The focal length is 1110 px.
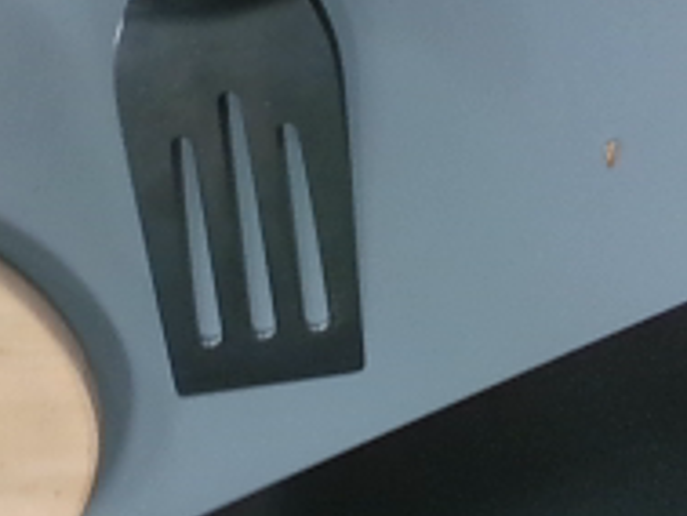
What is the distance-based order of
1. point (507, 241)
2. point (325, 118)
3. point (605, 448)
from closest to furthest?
point (325, 118) < point (507, 241) < point (605, 448)

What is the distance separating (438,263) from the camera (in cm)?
23.6

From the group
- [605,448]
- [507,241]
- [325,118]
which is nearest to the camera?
[325,118]

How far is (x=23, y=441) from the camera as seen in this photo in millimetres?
226

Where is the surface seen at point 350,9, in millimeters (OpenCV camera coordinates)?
(1, -47, 207)

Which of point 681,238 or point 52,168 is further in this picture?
point 681,238

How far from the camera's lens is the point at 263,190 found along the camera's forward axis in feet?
0.726

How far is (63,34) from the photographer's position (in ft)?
0.671

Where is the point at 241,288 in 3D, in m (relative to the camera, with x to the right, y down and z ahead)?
(-0.021, 0.007, 0.233)

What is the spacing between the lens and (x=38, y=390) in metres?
0.221

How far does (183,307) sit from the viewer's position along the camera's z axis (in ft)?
0.767

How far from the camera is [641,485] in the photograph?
34.8 cm

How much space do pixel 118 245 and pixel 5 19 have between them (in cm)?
5.1

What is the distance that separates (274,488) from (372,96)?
12.7 centimetres

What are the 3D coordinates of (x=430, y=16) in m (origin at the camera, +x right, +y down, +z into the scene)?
(0.017, -0.046, 0.209)

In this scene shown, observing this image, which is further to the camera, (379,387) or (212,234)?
(379,387)

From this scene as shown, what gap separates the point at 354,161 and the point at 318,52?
0.026m

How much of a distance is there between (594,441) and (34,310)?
180 mm

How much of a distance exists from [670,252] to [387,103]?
7.1cm

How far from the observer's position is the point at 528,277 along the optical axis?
24.0 centimetres

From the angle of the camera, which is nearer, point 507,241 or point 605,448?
point 507,241

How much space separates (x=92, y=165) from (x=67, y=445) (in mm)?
58

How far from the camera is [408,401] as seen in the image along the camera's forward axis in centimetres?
25.4
